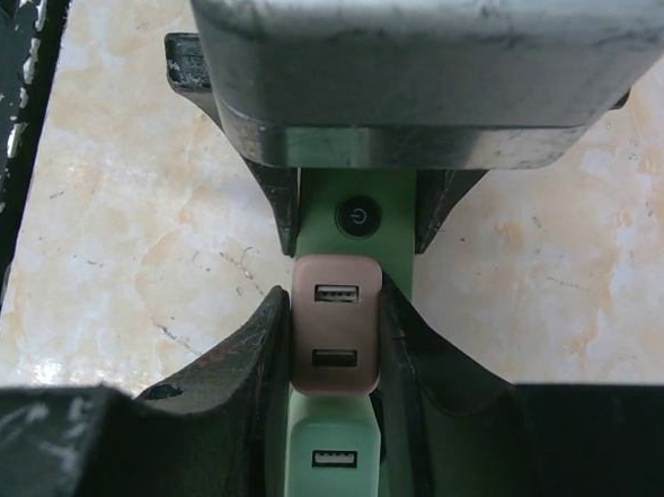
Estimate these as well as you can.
Operator: Distance of the power button from the lens?
(1) 18 cm
(2) 12 cm
(3) 8 cm
Robot: (1)
